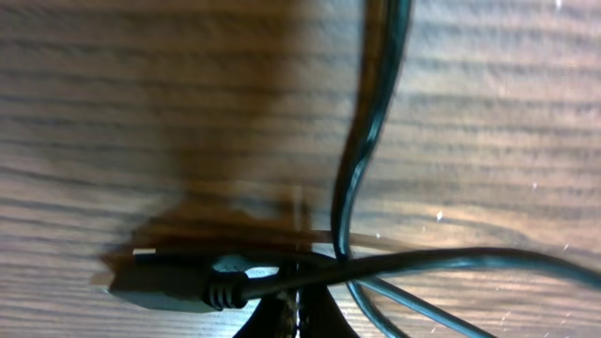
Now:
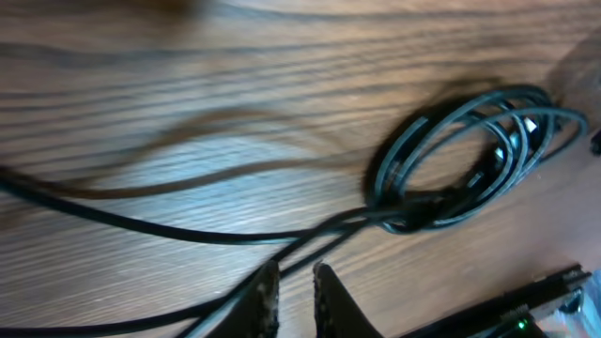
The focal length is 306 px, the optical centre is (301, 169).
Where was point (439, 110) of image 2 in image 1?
out of view
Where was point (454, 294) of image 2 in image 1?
out of view
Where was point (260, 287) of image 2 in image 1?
on the gripper
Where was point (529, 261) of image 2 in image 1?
out of view
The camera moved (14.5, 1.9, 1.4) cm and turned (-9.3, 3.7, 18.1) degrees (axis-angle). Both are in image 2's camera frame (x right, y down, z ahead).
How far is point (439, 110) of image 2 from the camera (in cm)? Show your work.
Same point in image 1: out of view, so can't triangulate
Depth by eye ≈ 16.2 cm
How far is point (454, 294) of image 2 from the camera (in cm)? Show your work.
Same point in image 1: out of view, so can't triangulate
Depth by eye ≈ 33.9 cm
